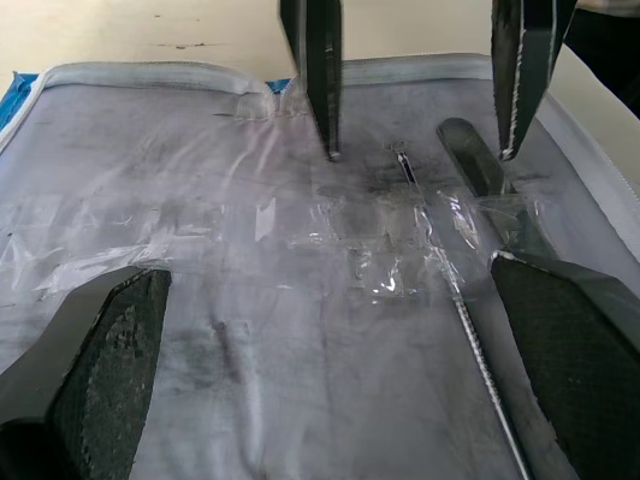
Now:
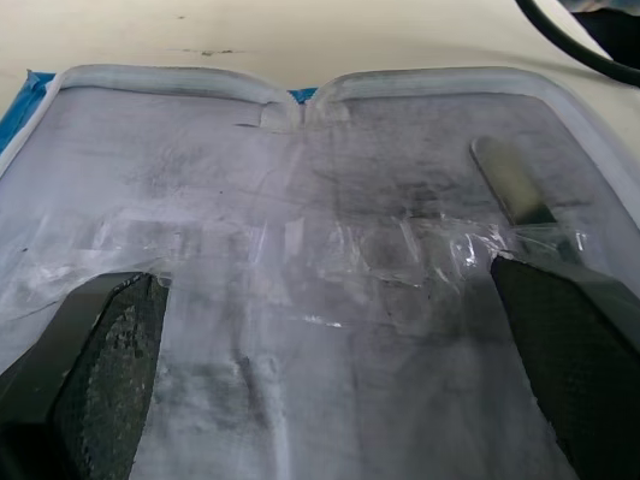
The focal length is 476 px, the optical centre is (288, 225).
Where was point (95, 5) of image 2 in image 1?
[79, 10]
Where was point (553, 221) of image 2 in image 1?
[514, 193]
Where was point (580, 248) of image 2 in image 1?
[538, 216]
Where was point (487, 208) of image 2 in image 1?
[453, 183]
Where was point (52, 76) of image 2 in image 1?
[36, 76]
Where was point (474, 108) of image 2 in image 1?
[441, 93]
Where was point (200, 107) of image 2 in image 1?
[179, 100]
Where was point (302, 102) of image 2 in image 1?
[278, 92]
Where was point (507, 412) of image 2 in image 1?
[466, 362]
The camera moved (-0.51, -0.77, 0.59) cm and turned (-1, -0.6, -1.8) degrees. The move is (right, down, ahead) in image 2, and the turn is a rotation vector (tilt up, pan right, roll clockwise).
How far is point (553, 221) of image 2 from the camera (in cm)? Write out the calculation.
Same point in image 1: (514, 193)
Lens distortion: small
With the camera's turn undone = (514, 193) rotated by (1, 0.6, 1.8) degrees = (521, 192)
Shift in x = 521 - 553 = -32 px
Pixels from centre = 521 - 288 = 233 px
Depth = (focal length * move right - pixels from centre * move ahead) / shift = (476 * (-0.51) - 233 * 0.59) / (-32) = (-242.76 - 137.47) / (-32) = -380.23 / (-32) = 11.9 cm
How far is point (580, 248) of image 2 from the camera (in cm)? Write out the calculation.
Same point in image 1: (538, 216)
Lens distortion: small
With the camera's turn undone = (538, 216) rotated by (1, 0.6, 1.8) degrees = (545, 216)
Shift in x = 545 - 580 = -35 px
Pixels from centre = 545 - 288 = 257 px
Depth = (focal length * move right - pixels from centre * move ahead) / shift = (476 * (-0.51) - 257 * 0.59) / (-35) = (-242.76 - 151.63) / (-35) = -394.39 / (-35) = 11.3 cm
